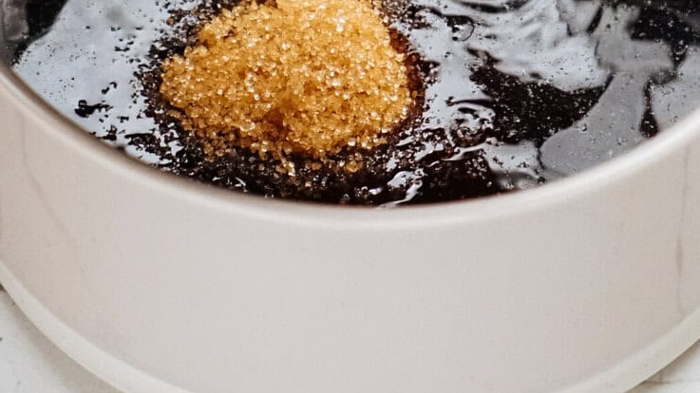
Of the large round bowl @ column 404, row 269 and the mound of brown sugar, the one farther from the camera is the mound of brown sugar.
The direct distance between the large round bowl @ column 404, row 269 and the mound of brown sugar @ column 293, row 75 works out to 78 millimetres.
